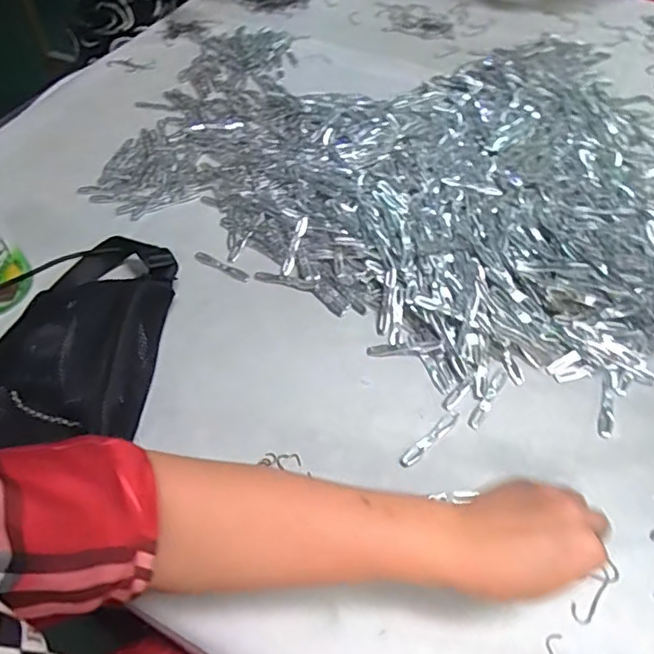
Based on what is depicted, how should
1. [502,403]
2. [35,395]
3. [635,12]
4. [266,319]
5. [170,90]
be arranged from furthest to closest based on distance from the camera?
[635,12] → [170,90] → [266,319] → [502,403] → [35,395]

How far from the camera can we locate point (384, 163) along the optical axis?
0.653 metres

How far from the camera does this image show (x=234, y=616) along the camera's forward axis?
382mm

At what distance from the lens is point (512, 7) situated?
97.1 centimetres

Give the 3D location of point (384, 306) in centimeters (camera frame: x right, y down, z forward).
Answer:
(5.7, -2.0, 54.0)

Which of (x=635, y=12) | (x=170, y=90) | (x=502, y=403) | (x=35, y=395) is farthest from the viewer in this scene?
(x=635, y=12)

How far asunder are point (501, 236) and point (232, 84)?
47.9 centimetres

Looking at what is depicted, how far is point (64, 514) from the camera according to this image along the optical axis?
0.843ft

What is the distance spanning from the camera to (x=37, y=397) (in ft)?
1.387

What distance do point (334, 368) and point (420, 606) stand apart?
0.209 m

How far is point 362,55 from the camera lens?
871mm

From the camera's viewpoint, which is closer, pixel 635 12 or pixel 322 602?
pixel 322 602

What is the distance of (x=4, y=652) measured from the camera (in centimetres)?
19.9

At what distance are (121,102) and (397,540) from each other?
73.9 cm

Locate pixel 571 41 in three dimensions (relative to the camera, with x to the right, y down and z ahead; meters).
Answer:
(0.404, -0.472, 0.901)

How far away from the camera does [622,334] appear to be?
519mm

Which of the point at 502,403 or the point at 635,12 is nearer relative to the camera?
the point at 502,403

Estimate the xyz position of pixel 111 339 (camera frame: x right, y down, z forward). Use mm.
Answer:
(-176, 11, 445)

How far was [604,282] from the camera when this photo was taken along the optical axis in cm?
54.2

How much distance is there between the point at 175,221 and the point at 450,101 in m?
0.426

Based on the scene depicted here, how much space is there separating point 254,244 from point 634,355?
0.397 meters

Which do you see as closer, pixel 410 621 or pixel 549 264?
pixel 410 621

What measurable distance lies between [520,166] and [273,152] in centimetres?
30.7
